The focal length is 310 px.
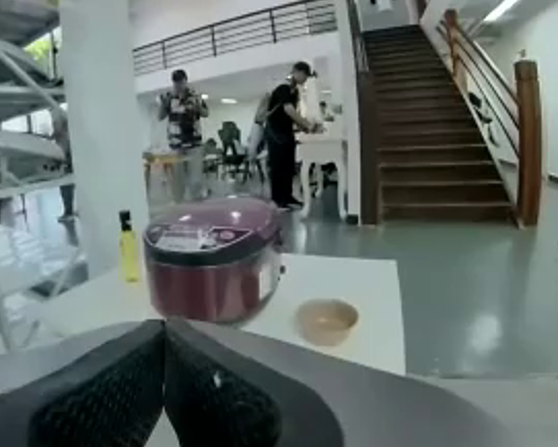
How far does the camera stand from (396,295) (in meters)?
0.77

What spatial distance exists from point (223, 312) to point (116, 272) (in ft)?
1.59

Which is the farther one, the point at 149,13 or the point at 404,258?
the point at 149,13

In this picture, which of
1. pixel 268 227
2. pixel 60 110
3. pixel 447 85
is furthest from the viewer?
pixel 447 85

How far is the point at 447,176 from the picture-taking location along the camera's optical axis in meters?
3.09

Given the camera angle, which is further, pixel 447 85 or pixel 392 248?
pixel 447 85

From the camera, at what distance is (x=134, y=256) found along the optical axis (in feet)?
2.63

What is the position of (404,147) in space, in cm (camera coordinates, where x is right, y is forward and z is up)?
(138.0, 341.5, 77.4)

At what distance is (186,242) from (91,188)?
873 mm

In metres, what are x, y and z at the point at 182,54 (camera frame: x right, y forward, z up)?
(-2.194, 6.731, 4.199)

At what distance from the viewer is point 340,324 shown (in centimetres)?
61.9

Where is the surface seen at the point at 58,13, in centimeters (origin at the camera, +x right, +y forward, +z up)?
(-100.4, 102.0, 102.5)

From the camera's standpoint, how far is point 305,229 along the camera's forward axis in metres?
2.94

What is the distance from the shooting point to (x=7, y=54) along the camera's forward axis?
803mm

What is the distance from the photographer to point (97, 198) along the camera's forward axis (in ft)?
3.71

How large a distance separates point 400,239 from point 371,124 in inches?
37.44

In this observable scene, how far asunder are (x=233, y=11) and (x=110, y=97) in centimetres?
679.2

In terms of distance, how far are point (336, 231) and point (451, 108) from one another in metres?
2.37

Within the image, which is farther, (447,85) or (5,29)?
(447,85)

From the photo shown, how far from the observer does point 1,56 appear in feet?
2.43

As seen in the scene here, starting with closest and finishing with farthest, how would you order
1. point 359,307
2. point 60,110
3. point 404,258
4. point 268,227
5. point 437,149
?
1. point 268,227
2. point 359,307
3. point 60,110
4. point 404,258
5. point 437,149

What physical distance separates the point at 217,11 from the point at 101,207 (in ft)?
23.52

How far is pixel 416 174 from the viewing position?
3.21 m
